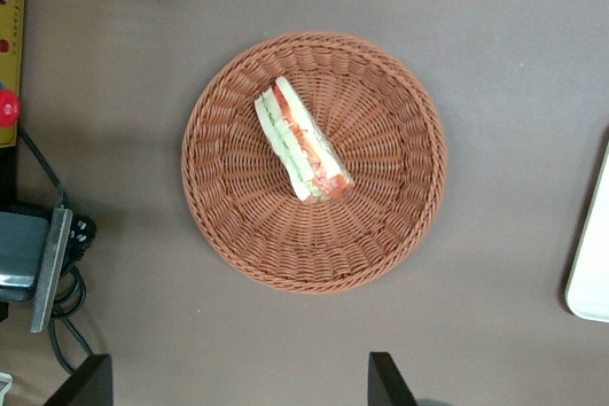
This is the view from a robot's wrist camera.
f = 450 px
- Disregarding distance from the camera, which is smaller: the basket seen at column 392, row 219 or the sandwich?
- The sandwich
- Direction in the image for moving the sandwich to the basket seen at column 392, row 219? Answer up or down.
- Down
